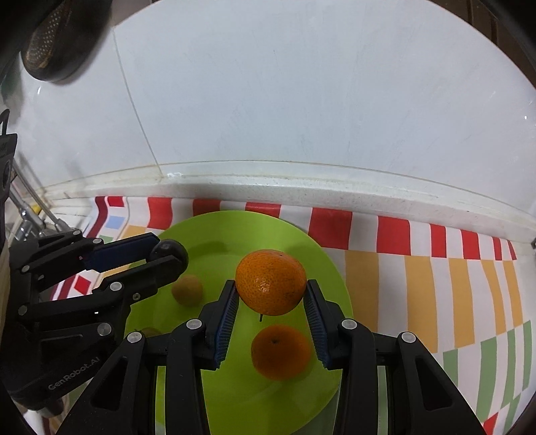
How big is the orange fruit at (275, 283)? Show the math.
Real span ≈ 3.9 cm
Endpoints: (235, 273), (304, 291)
Apparent span = √((304 - 235)² + (291 - 273)²) = 71 px
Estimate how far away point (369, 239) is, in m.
0.20
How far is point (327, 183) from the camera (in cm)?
19.7
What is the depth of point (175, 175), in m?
0.22
